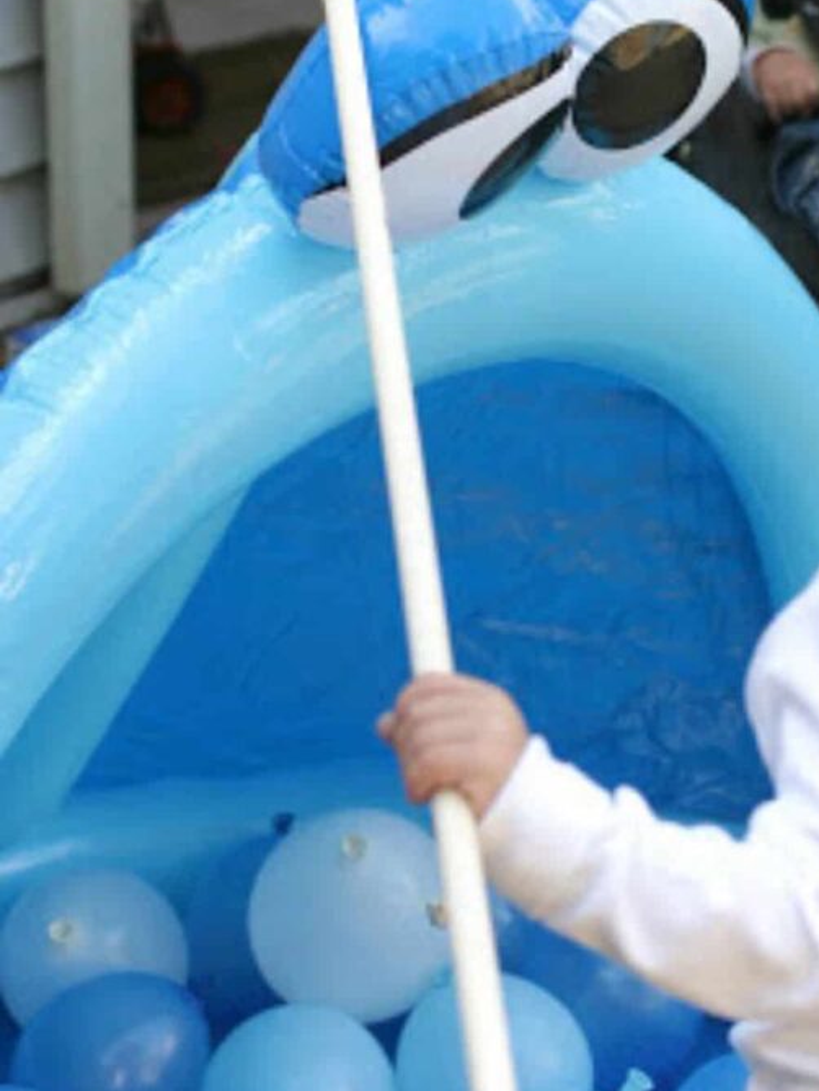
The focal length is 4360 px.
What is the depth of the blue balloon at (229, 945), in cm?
389.0
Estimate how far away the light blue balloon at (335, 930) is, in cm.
366.7
